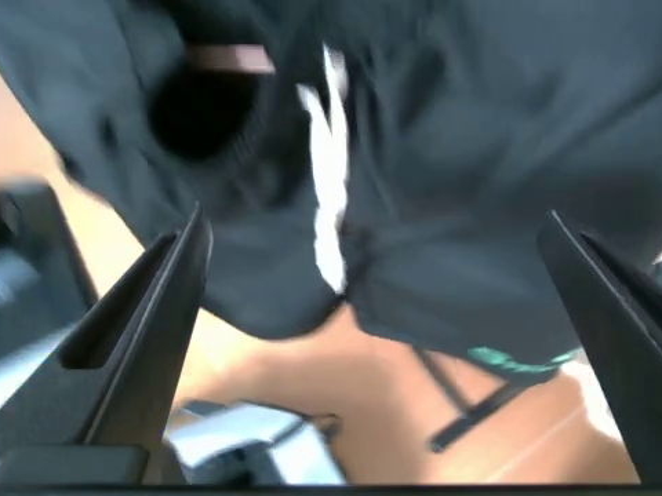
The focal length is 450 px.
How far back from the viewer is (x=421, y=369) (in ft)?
4.047

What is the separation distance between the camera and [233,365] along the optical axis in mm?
1302

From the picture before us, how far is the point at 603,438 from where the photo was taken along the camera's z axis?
110.1 centimetres

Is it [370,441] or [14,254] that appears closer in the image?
[14,254]

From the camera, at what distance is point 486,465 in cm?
110.5

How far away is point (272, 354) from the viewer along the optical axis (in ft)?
4.270

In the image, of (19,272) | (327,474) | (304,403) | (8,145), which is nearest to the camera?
(19,272)

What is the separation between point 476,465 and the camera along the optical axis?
3.635ft

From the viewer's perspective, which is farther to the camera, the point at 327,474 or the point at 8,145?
the point at 8,145

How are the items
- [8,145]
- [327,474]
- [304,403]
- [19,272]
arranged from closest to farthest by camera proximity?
1. [19,272]
2. [327,474]
3. [304,403]
4. [8,145]

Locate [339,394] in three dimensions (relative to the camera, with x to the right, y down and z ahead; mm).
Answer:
(24, 405, 1227)

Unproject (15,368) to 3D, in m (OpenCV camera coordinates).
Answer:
(-0.289, 0.111, 0.410)

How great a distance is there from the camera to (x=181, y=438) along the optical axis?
0.970 meters

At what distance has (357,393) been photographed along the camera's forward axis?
1223 mm

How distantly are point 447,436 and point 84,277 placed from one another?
994 mm

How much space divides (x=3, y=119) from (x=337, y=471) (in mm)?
1889

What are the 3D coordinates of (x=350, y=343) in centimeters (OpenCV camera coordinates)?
(5.7, 27.7, 128.9)

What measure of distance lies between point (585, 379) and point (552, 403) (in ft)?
0.380

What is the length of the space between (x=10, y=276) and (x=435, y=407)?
3.373 ft

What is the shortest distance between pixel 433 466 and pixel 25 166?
1.768 m

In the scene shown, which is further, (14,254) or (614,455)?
(614,455)

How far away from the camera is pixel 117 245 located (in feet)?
4.933

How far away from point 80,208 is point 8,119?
611mm
